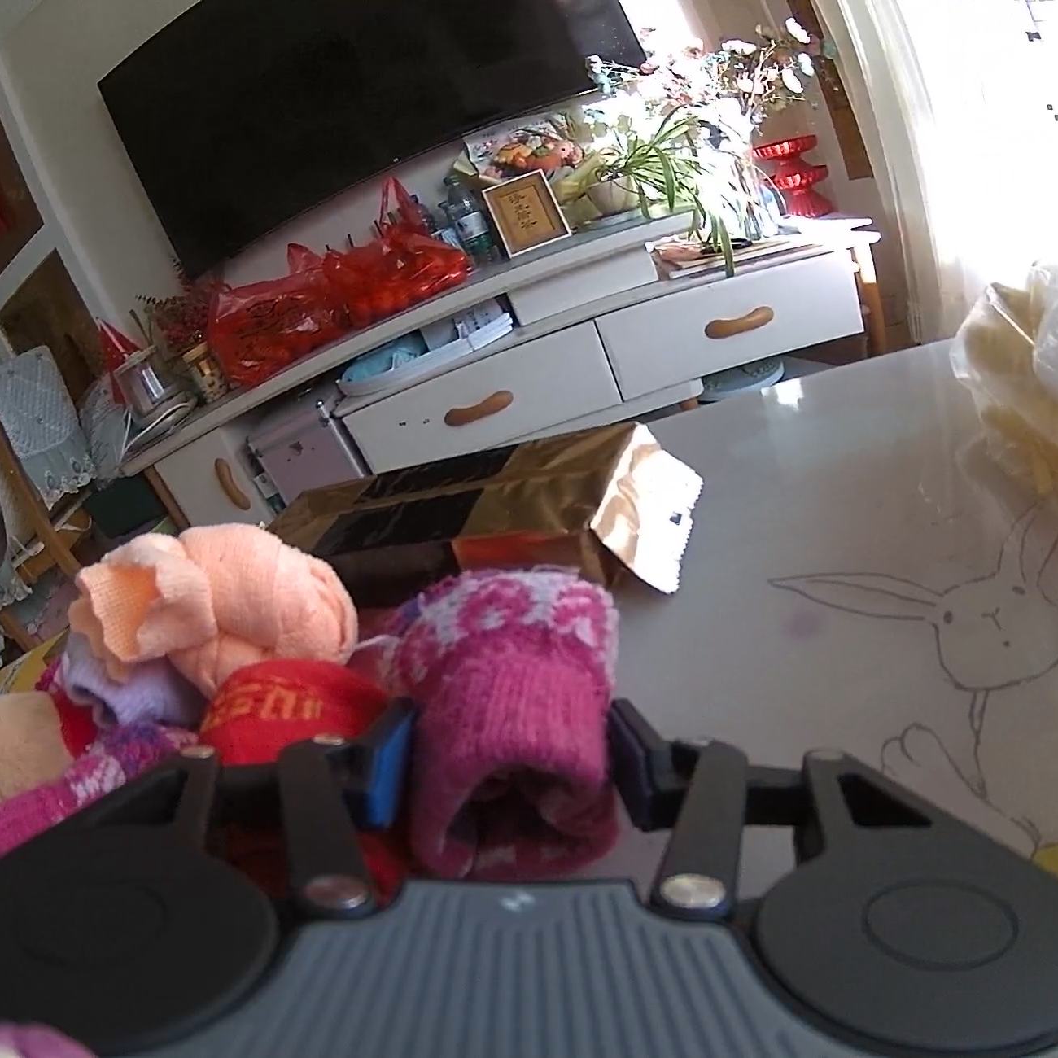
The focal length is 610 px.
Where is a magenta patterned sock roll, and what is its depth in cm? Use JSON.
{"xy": [508, 659], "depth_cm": 12.4}
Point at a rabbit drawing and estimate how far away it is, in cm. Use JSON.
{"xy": [1023, 670], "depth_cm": 12.5}
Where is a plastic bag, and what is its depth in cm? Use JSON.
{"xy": [268, 325], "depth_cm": 112.3}
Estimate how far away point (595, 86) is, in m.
1.007
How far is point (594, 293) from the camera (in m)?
1.111
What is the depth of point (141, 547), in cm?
19.2
